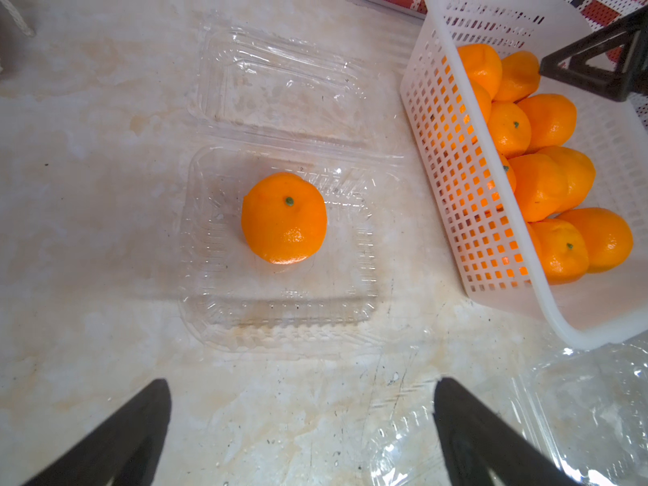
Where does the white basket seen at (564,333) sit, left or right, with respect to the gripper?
Right
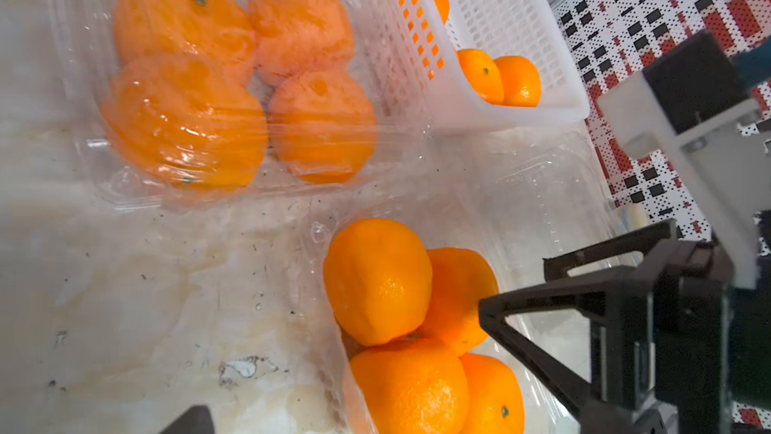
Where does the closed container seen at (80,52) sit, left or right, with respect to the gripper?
Left
